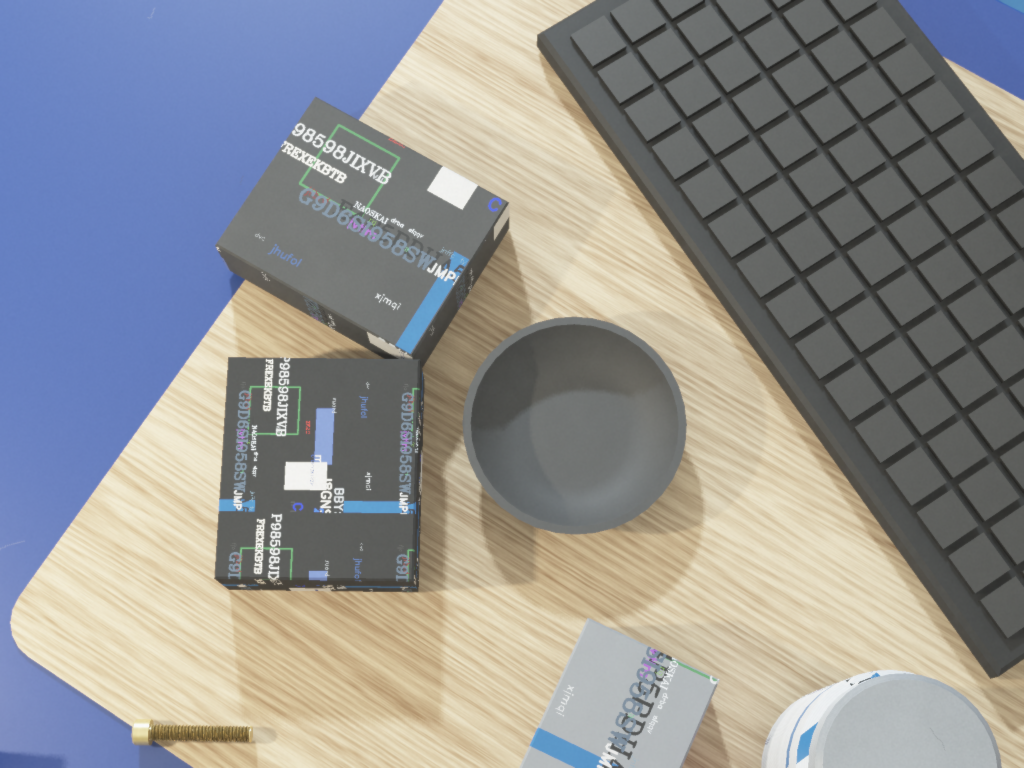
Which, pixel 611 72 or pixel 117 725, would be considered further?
pixel 611 72

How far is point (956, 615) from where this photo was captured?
1.848 feet

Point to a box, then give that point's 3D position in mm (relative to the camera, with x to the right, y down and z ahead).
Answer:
(321,475), at (-68, 33, 558)

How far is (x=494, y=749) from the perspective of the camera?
563 millimetres

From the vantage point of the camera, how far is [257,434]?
56.2cm

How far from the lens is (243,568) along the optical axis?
1.801 ft

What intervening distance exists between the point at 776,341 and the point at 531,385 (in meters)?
0.094

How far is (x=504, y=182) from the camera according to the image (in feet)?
2.035

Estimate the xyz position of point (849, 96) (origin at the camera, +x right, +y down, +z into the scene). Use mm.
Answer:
(132, -112, 611)

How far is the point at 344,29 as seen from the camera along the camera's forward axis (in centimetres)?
63.9

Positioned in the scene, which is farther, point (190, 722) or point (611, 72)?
point (611, 72)

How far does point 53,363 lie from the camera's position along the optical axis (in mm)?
602

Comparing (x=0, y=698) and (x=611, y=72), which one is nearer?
(x=0, y=698)

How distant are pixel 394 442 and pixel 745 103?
0.634 ft

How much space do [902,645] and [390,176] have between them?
0.257 meters

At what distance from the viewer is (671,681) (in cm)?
53.5

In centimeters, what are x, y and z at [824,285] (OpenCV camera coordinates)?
(11.8, -3.7, 59.1)

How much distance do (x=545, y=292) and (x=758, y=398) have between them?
0.092 metres
